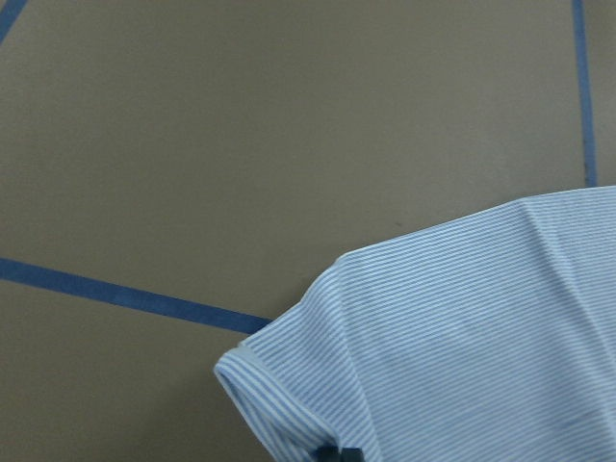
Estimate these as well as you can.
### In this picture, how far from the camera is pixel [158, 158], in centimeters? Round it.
about 25 centimeters

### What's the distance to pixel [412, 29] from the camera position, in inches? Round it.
about 13 inches

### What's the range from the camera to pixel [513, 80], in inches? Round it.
about 14 inches

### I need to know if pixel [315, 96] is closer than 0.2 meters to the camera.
no

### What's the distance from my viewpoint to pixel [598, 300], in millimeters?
about 290 millimeters

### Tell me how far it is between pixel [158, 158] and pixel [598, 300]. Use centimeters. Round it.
about 29 centimeters

